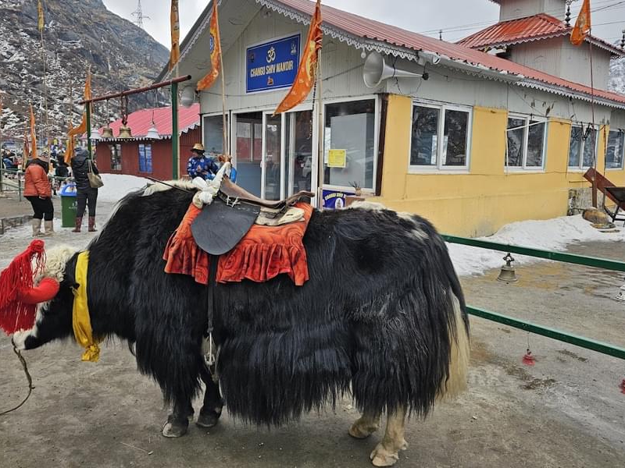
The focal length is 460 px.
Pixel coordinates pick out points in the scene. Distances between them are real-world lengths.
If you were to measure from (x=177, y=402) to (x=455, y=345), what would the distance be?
141cm

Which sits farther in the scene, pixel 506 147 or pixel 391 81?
pixel 506 147

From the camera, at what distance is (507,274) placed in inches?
143

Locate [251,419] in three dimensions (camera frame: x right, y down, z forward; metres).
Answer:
(-0.29, 0.89, 2.21)

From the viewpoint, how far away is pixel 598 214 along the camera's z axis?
9980mm

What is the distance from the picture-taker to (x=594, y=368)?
11.0 ft

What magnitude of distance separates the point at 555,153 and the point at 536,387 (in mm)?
8490

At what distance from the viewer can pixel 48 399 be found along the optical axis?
2.78 meters

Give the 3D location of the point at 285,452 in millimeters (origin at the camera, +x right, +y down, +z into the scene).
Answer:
(-137, 1110, 2334)

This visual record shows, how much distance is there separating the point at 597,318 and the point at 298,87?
12.6 ft

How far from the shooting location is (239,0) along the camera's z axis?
8.07 m

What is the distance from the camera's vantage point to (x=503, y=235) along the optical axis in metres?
8.55

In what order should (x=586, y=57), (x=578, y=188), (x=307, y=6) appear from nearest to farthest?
(x=307, y=6), (x=578, y=188), (x=586, y=57)

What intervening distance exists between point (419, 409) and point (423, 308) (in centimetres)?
47

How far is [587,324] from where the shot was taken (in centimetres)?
430

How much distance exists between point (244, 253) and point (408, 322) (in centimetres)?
82

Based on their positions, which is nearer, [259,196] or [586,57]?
[259,196]

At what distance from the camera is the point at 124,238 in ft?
7.78

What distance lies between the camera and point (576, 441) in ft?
7.92

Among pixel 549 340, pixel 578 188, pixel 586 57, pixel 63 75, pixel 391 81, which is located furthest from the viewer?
pixel 63 75

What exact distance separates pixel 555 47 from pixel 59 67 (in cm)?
4477

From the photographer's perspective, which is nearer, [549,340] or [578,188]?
[549,340]

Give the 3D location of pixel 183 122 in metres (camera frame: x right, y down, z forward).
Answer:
(-5.11, -4.43, 18.13)
